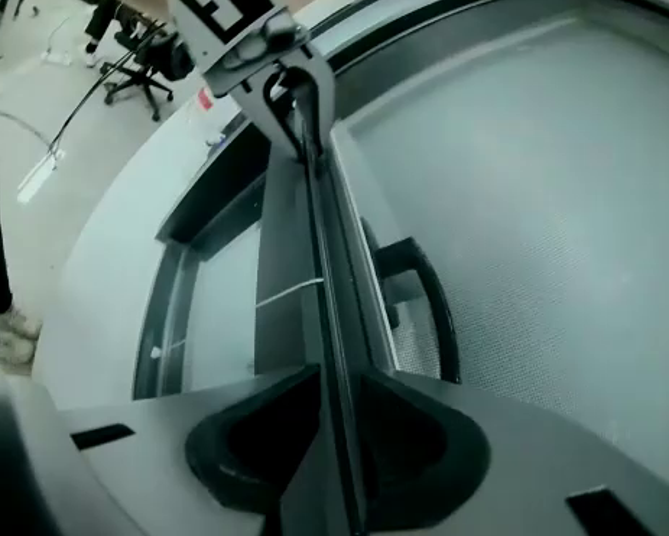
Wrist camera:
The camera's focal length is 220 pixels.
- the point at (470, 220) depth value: 0.187 metres
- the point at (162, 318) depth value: 0.584 metres
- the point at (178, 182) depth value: 0.798 metres
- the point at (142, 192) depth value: 0.650 metres
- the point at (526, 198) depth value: 0.159 metres
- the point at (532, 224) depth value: 0.150 metres
